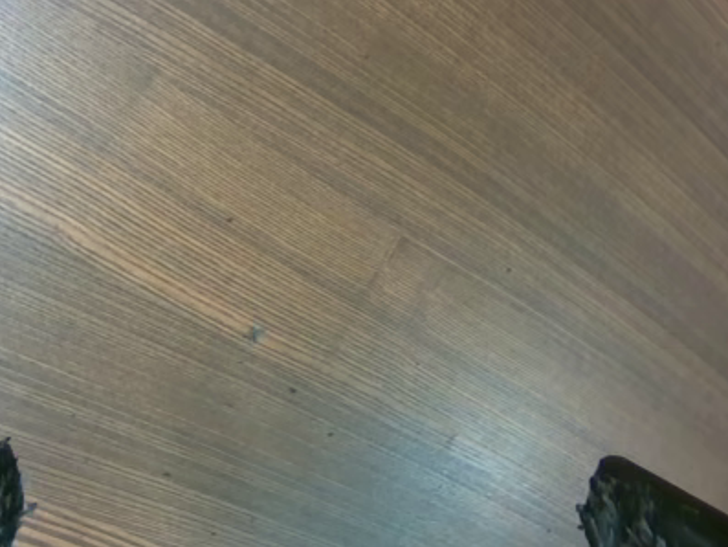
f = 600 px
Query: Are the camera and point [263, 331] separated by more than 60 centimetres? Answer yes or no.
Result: no
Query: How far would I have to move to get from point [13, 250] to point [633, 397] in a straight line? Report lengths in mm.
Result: Approximately 419 millimetres.
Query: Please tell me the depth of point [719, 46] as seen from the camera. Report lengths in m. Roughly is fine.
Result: Roughly 0.45 metres from the viewpoint.
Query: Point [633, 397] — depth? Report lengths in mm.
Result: Close to 451 millimetres.
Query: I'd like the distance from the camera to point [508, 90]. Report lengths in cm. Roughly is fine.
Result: Looks like 38 centimetres.
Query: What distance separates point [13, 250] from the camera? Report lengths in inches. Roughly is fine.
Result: The depth is 11 inches.
